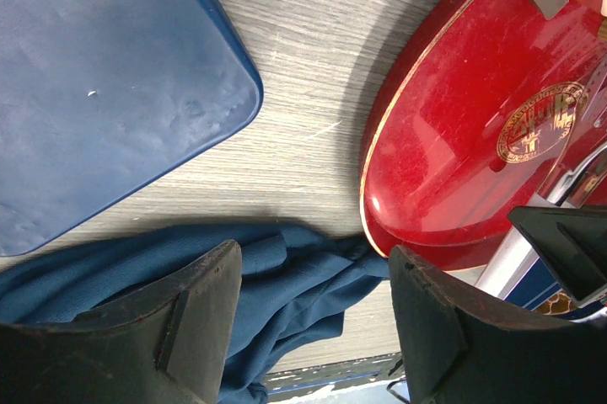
**On the screen, which way vertically is the blue lid near (112, 86) from the navy cloth near (310, 273)? Up or down?**
up

**Across the image, toward the blue lid near (112, 86), which way does the navy cloth near (310, 273) need to go? Left or right?**
left

**Okay, so there's the blue lid near (112, 86). Is the navy cloth near (310, 273) closer to the camera than that, or farther?**
farther

